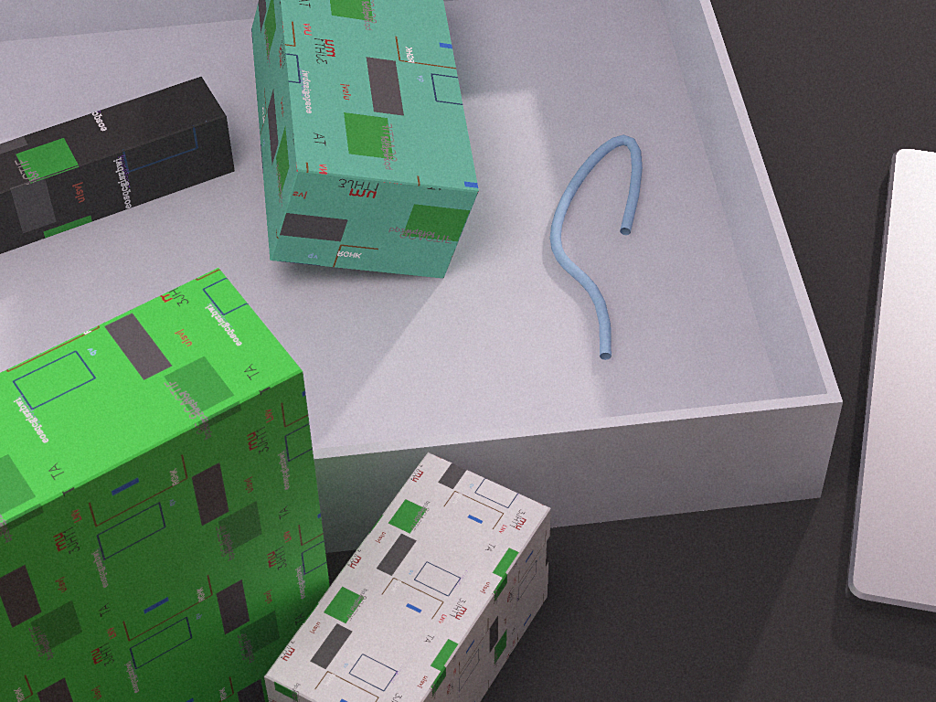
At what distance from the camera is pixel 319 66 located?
3.182 ft

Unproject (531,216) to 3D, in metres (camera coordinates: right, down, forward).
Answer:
(0.035, -0.074, 1.017)

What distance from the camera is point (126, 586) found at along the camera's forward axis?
699mm

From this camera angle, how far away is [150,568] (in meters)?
0.700

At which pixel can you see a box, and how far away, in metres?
(362, 134), 0.944 metres

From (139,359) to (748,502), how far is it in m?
0.341

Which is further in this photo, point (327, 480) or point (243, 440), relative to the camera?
point (327, 480)

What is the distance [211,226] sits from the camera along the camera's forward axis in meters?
1.015

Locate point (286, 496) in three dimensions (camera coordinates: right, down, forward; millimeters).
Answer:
(-71, 57, 722)

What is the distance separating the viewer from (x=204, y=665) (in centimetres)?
76.9

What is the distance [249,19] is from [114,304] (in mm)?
238

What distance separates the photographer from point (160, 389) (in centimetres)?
66.9

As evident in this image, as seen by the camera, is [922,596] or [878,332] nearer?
[922,596]

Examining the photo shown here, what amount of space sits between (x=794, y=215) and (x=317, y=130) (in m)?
0.273

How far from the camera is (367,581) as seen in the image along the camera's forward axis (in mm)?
782

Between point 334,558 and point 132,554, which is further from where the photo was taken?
point 334,558

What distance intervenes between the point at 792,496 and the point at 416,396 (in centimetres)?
19.5

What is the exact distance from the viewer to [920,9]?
1132 millimetres
